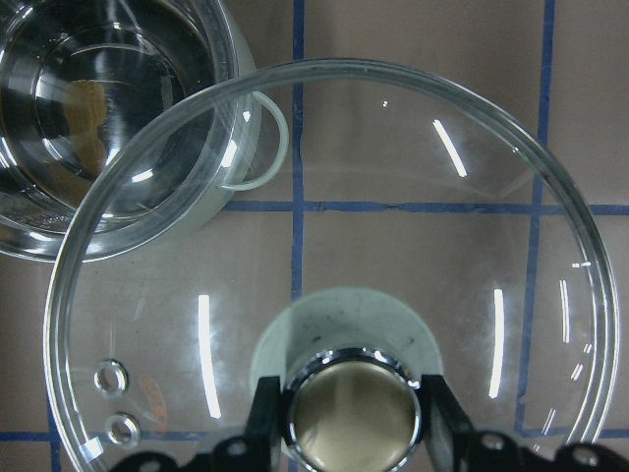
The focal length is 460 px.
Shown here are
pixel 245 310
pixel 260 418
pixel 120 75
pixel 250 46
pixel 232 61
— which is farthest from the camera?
pixel 245 310

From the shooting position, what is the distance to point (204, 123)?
319 mm

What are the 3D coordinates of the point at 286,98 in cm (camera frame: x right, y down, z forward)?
(-2.9, -13.0, 43.4)

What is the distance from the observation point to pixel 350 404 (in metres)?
0.136

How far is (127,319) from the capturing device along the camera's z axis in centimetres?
45.5

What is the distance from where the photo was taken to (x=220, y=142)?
1.028 ft

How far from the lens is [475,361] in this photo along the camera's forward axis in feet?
1.524

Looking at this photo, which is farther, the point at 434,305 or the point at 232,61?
the point at 434,305

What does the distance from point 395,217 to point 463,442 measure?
346 mm

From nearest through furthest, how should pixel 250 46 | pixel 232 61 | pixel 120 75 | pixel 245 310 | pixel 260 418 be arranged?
1. pixel 260 418
2. pixel 232 61
3. pixel 120 75
4. pixel 250 46
5. pixel 245 310

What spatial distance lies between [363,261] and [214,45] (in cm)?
24.2

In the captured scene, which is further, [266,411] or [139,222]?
[139,222]

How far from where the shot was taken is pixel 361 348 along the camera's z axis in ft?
0.469

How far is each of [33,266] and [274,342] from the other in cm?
38.6

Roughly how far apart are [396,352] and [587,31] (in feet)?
1.416

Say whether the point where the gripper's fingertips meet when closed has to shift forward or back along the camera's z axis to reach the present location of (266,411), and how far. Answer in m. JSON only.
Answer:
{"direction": "back", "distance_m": 0.029}

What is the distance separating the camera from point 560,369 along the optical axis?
0.471 m

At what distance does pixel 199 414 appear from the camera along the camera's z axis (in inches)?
17.92

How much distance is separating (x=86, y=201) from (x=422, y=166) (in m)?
0.325

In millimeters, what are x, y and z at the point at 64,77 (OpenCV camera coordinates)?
(-217, -137, 392)

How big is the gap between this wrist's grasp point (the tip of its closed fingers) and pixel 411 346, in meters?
0.029

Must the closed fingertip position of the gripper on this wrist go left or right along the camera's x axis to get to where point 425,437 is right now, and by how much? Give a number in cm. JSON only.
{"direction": "right", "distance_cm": 2.4}

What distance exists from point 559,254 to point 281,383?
40.0cm

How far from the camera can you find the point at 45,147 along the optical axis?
398 millimetres

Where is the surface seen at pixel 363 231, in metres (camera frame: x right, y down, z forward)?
(0.046, -0.004, 0.452)

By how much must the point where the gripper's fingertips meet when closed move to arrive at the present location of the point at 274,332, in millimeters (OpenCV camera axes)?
(-27, -23, 2)

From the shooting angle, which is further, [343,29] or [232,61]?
[343,29]
